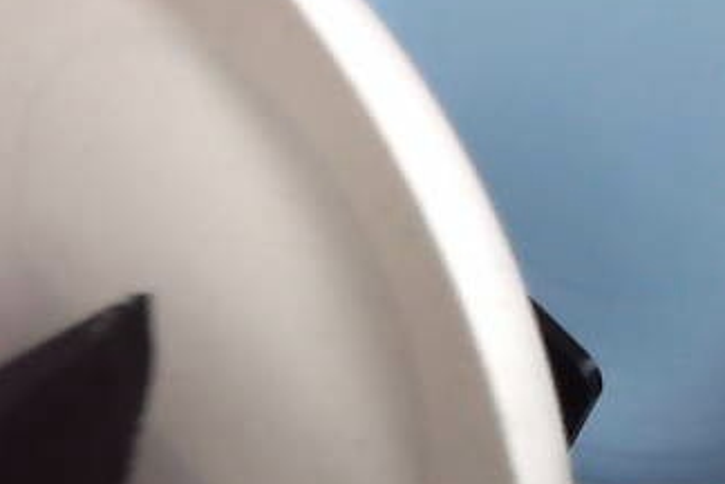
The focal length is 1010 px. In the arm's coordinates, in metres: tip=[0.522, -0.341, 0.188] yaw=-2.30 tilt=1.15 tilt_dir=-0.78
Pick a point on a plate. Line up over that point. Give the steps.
Plate: pixel (81, 142)
Where the gripper would land: (474, 323)
Offset right in the picture ≈ -0.070 m
Offset up in the picture ≈ 0.058 m
Picture right, in the arm's axes = (cos(yaw), sin(yaw)) = (cos(-2.30), sin(-2.30)) = (-0.666, -0.746)
Picture up, in the arm's axes = (-sin(yaw), cos(yaw)) = (0.746, -0.666)
Move = offset right × picture right + offset up × picture up = -0.070 × (-0.666, -0.746) + 0.058 × (0.746, -0.666) = (0.090, 0.014) m
Target = tip + move = (0.522, -0.341) + (0.090, 0.014) = (0.612, -0.327) m
Distance to move = √(0.090² + 0.014²) = 0.091 m
Lined up before moving (within 0.02 m)? 0.091 ≥ 0.02, so no
